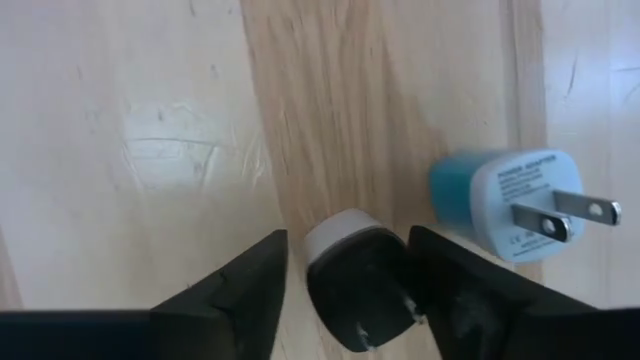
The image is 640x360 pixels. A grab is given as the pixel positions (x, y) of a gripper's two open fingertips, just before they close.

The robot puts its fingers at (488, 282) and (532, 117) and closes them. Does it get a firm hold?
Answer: Yes

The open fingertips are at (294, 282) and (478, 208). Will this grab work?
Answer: No

